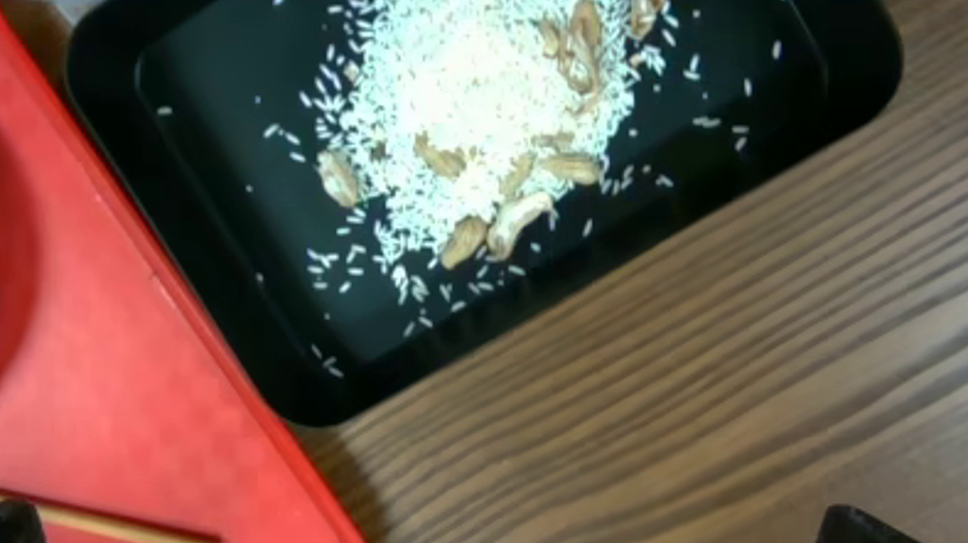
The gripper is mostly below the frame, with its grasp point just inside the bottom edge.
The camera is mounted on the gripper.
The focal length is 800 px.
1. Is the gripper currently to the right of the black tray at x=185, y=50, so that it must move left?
Yes.
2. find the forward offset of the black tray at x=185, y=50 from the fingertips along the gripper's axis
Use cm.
The black tray at x=185, y=50: 27.1 centimeters.
